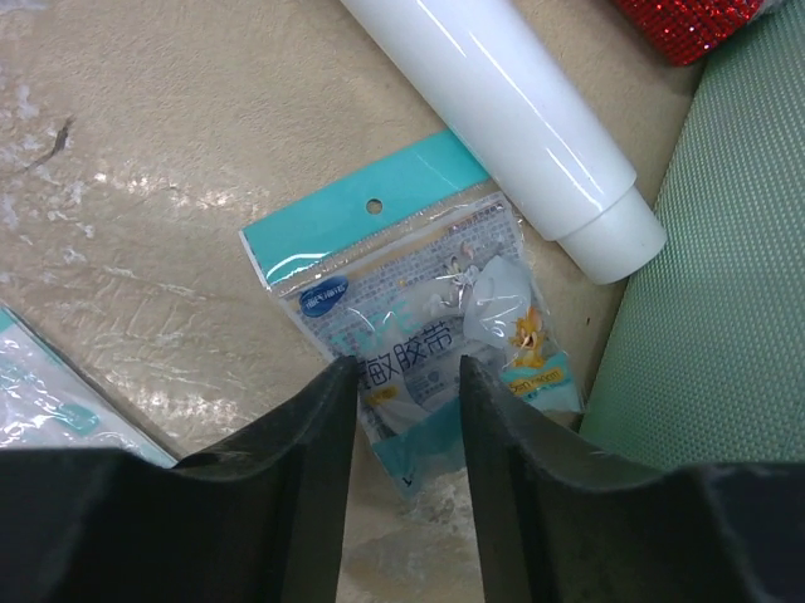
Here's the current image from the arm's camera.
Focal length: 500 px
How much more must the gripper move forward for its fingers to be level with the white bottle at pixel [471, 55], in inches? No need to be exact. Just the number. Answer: 2
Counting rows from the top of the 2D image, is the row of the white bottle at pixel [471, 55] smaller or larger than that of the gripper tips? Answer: smaller
